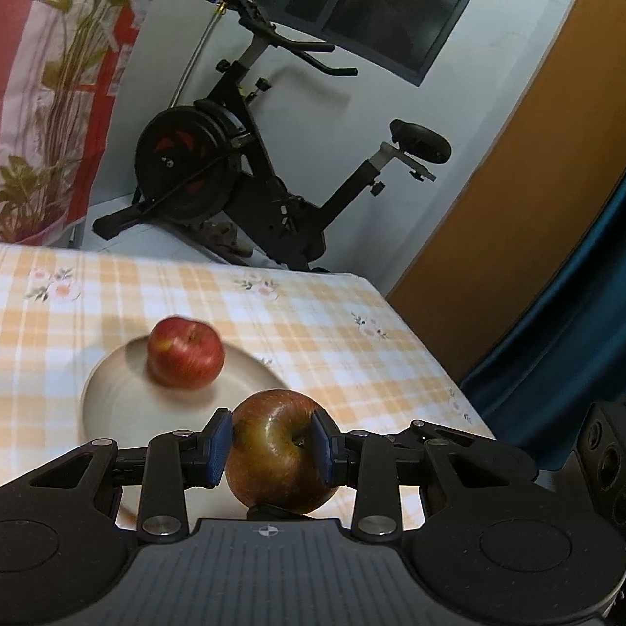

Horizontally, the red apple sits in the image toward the left.
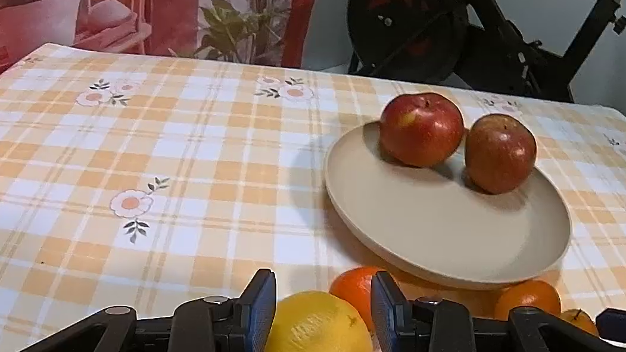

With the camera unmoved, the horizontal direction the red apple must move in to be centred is left.
